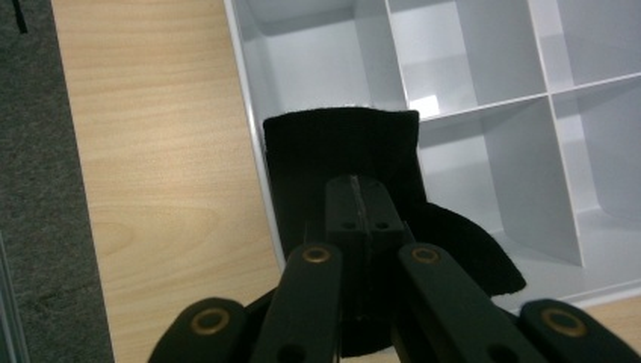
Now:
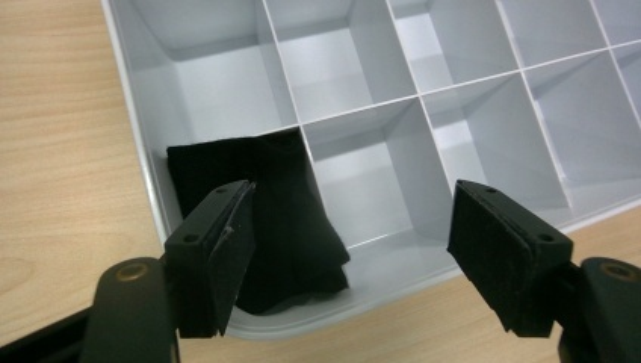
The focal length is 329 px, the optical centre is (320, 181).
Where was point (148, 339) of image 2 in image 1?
on the gripper
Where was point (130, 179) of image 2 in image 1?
[218, 156]
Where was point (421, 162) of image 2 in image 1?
[531, 166]
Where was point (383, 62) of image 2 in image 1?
[500, 47]
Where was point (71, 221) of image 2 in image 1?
[164, 194]
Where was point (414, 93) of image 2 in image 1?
[544, 90]
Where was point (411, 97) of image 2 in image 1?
[541, 95]
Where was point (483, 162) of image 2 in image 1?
[593, 165]
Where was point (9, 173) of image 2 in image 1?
[111, 143]
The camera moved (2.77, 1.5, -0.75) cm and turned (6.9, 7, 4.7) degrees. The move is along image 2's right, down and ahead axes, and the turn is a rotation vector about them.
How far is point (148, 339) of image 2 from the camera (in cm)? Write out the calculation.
Match in image 1: it moves with the camera, so can't triangulate
Depth by eye ≈ 5.0 cm
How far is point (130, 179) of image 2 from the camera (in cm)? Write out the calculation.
Match in image 1: (218, 156)
Lens distortion: small
With the camera's turn undone = (218, 156) rotated by (-6.9, -7, -4.7) degrees = (172, 206)
Disparity in x = 172 - 130 = 42 px
Pixels from centre = 172 - 320 = -148 px
Depth = (focal length · move right - pixels from centre · move ahead) / disparity = (329 · 2.77 - (-148) · (-0.75)) / 42 = (911.33 - 111) / 42 = 800.33 / 42 = 19.1 cm
